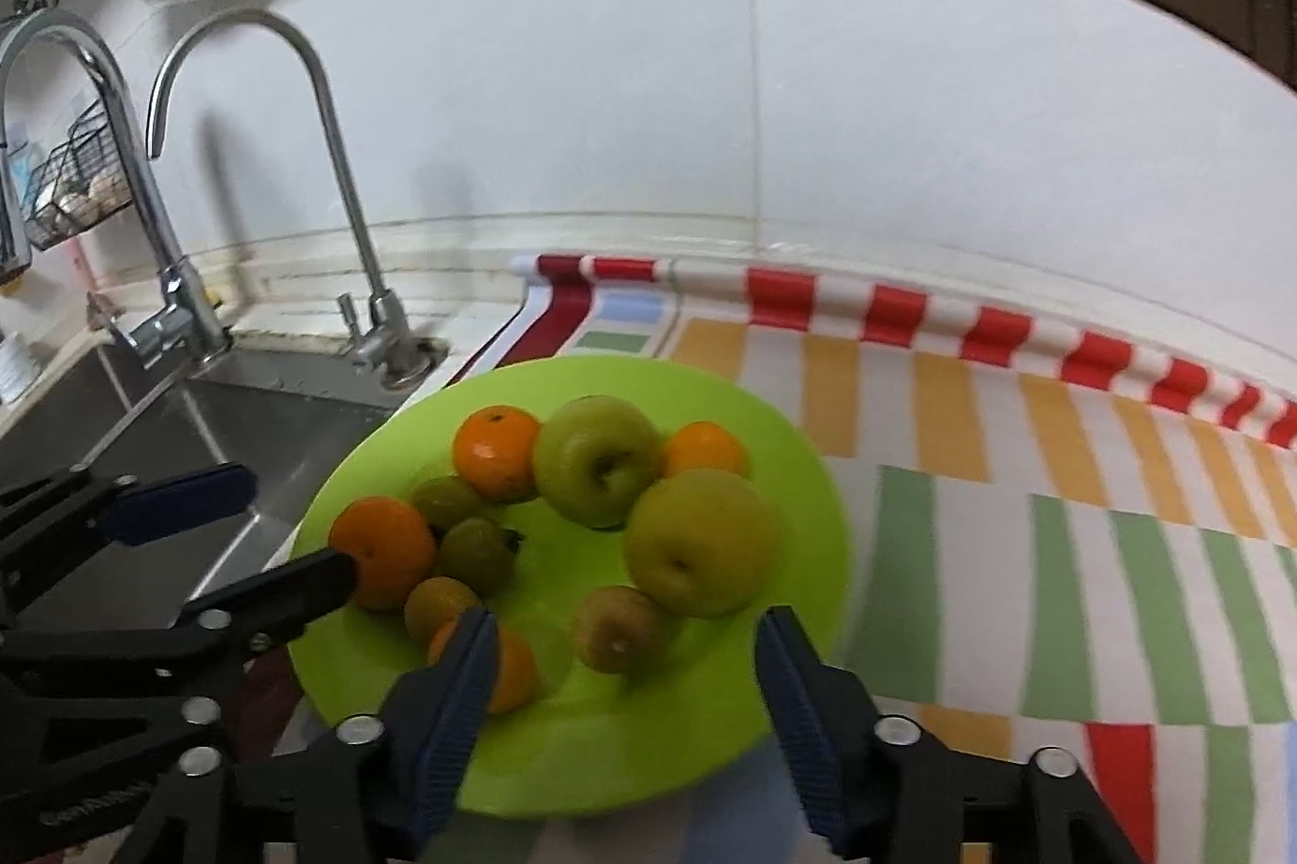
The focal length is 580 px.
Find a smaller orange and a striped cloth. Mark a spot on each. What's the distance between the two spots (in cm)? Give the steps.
Smaller orange: at (496, 438), depth ≈ 22.8 cm
Striped cloth: at (1110, 547), depth ≈ 19.4 cm
Gap in the image plane ≈ 27.9 cm
Depth gap = 22.8 − 19.4 = 3.4 cm
Distance = √(gap in the image plane² + depth gap²) = √(27.9² + 3.4²) = 28.1 cm
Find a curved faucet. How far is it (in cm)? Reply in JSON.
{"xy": [386, 344], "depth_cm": 34.1}
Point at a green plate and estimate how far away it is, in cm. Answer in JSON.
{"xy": [600, 742], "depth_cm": 15.5}
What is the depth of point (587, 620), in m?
0.172
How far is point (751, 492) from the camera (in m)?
0.181
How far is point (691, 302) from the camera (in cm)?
35.6
